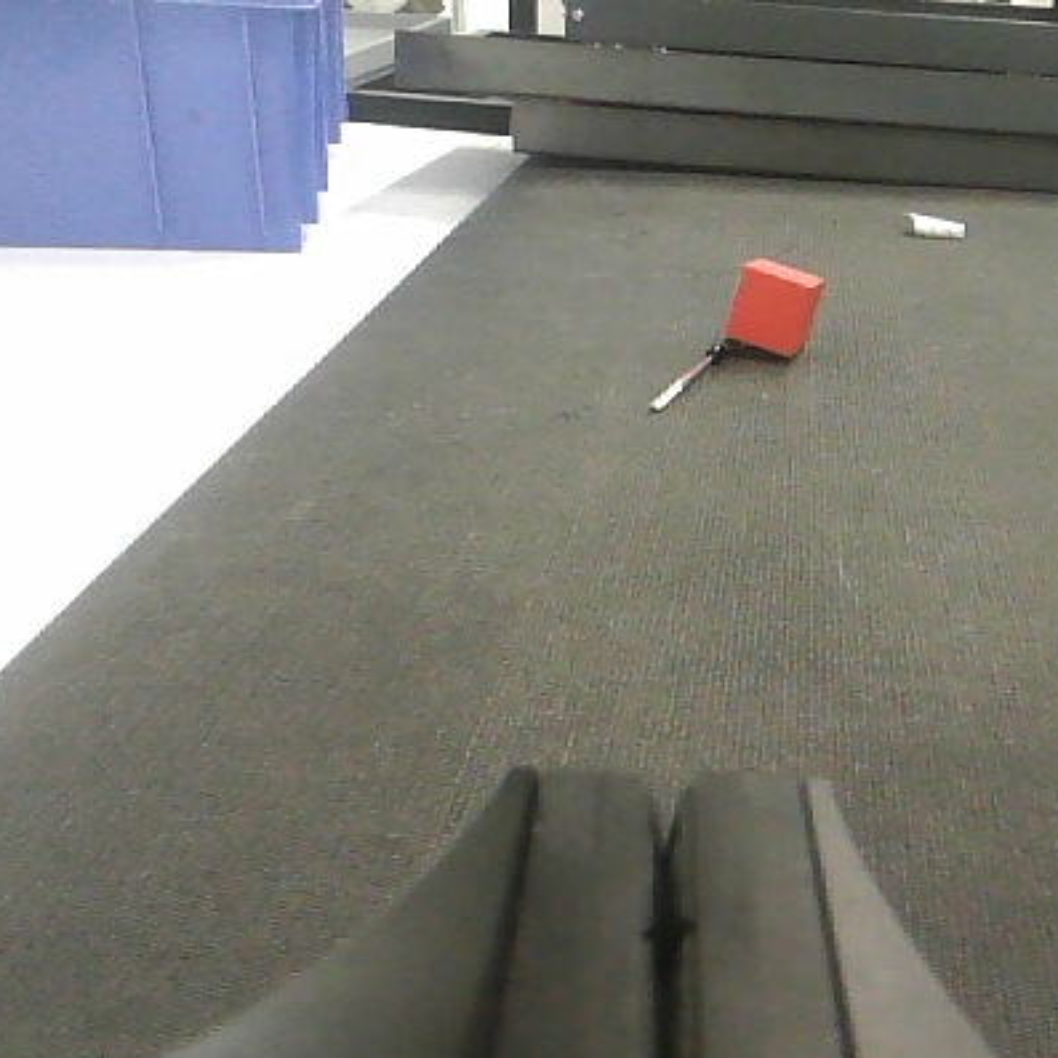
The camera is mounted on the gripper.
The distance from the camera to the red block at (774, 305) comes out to 24 inches.
